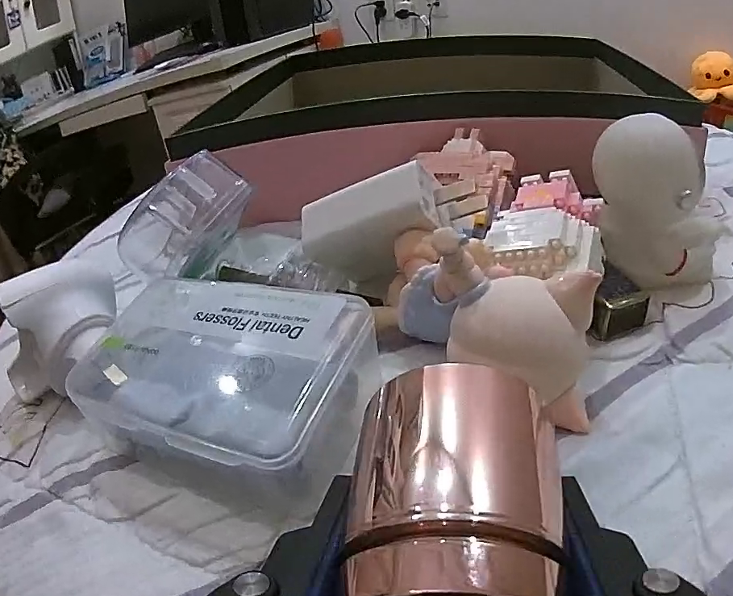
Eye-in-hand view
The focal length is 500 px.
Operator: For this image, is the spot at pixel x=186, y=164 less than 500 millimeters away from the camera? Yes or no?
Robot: Yes.
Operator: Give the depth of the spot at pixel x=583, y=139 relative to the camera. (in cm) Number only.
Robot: 21.2
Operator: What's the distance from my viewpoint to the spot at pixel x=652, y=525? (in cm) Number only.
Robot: 9.7
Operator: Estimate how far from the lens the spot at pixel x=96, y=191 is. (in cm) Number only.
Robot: 170.5
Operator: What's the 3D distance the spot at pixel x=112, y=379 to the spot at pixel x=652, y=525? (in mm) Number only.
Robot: 156
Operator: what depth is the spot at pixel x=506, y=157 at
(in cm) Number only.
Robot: 20.0
